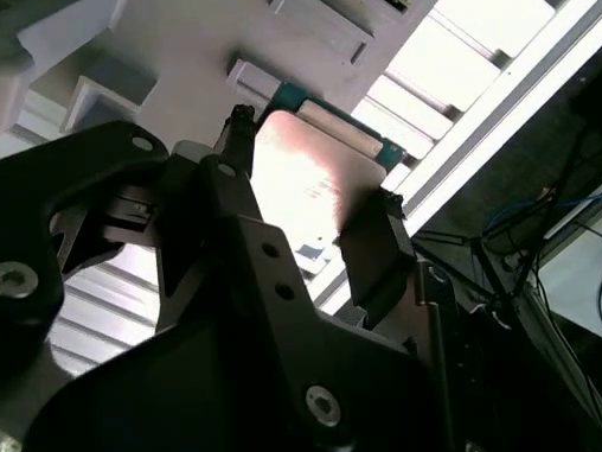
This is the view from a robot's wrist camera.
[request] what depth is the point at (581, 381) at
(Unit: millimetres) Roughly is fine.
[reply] 1090
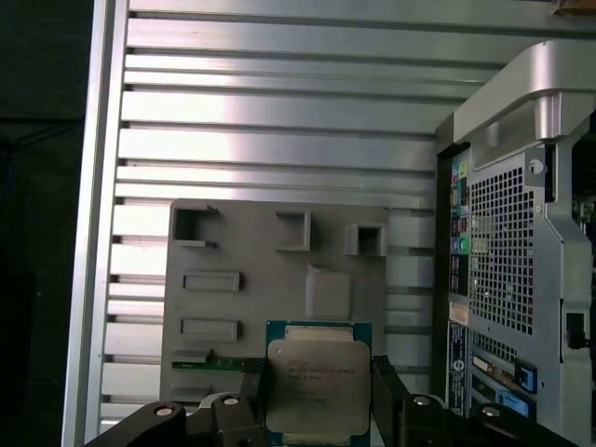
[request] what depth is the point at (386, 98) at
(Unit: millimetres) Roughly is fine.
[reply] 387
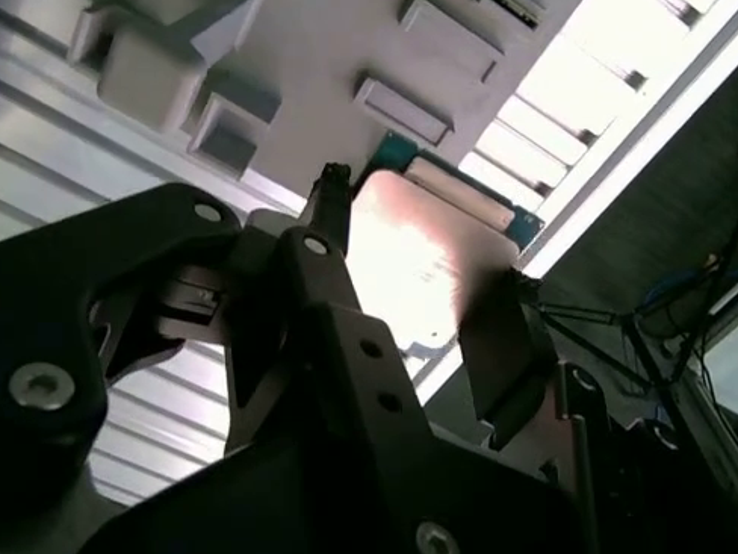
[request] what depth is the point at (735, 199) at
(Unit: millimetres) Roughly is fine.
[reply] 1276
